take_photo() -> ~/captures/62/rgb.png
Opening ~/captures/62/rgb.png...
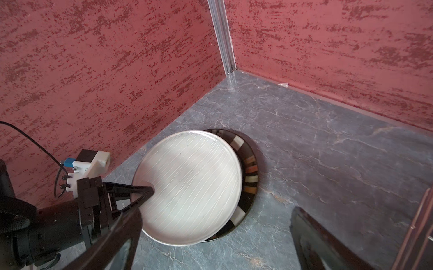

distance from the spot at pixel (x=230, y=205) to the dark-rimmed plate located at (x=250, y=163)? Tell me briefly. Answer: Roughly 9 cm.
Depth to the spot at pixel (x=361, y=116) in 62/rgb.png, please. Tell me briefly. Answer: Roughly 32 cm from the viewpoint.
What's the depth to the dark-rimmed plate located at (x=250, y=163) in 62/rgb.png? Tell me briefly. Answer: Maybe 31 cm.
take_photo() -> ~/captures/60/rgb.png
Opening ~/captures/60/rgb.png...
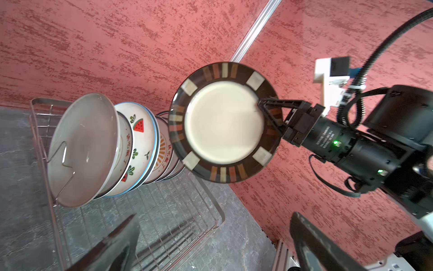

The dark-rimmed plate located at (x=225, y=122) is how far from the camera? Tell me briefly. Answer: 31 cm, roughly.
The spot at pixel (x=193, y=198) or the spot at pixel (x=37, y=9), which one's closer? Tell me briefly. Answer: The nearer one is the spot at pixel (x=37, y=9).
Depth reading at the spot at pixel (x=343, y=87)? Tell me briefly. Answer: Roughly 25 cm.
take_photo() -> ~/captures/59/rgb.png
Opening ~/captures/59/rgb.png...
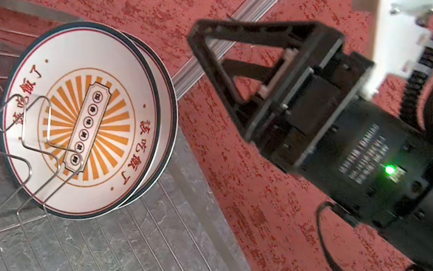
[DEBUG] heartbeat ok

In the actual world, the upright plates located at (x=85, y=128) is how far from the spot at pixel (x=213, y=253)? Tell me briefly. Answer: The distance is about 33 cm.
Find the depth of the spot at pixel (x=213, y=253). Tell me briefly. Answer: 57 cm, roughly.
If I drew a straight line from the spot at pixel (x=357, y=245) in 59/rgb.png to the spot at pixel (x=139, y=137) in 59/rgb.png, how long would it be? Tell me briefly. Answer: I get 48 cm.
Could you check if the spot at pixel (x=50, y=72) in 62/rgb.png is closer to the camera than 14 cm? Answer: no
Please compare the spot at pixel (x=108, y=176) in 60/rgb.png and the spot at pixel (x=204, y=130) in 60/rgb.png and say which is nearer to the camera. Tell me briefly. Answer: I'd say the spot at pixel (x=108, y=176) in 60/rgb.png.
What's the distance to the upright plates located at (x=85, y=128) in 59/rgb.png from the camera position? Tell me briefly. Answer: The camera is 34 cm from the upright plates located at (x=85, y=128) in 59/rgb.png.
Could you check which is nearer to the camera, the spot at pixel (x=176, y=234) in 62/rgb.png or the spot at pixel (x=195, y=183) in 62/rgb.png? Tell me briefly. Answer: The closer one is the spot at pixel (x=176, y=234) in 62/rgb.png.
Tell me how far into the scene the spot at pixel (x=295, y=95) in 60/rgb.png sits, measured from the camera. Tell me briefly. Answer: Maybe 68 cm.
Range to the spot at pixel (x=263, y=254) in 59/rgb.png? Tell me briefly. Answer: Maybe 71 cm.
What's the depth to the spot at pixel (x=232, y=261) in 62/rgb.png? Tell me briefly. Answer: Around 24 cm.
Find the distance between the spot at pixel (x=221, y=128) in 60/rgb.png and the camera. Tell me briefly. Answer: The depth is 31 cm.
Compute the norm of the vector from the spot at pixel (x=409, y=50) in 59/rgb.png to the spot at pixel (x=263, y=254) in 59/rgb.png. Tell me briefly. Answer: My estimate is 58 cm.
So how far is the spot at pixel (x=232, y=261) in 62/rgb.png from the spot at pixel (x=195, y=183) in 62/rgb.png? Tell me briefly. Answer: Close to 13 cm.
